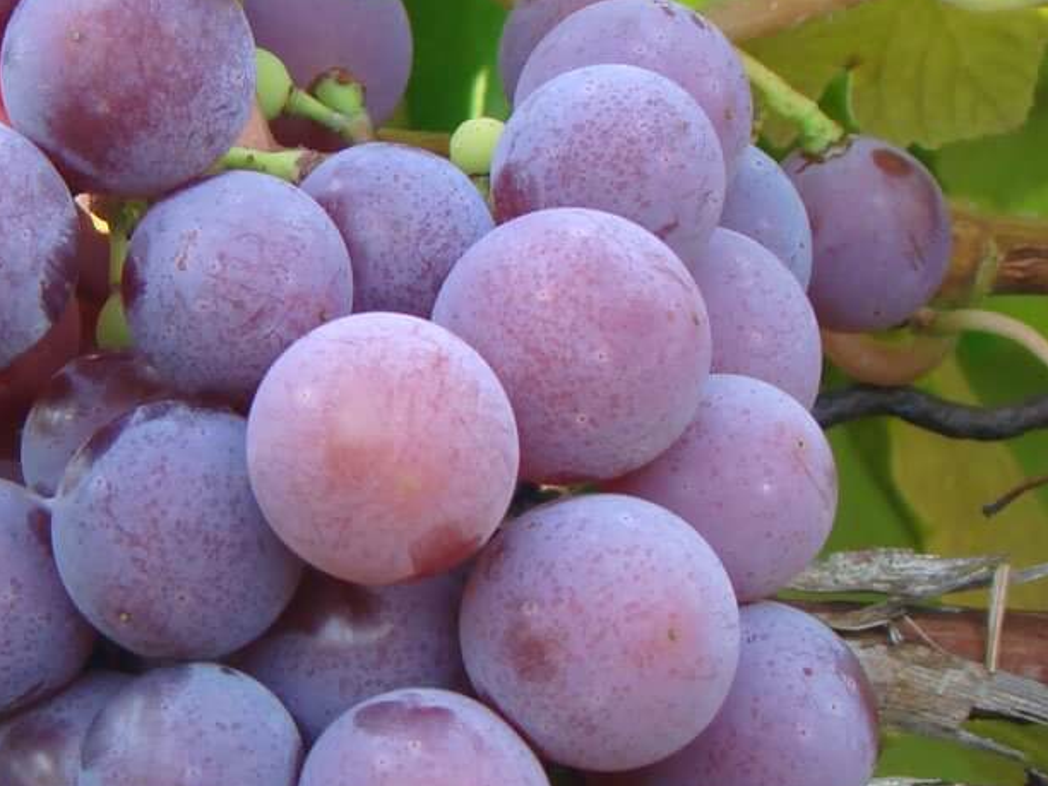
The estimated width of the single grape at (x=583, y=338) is 2.0 cm.
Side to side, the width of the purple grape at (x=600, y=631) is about 2.0 cm.
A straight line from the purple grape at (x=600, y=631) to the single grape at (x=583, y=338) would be 2.1 cm long.
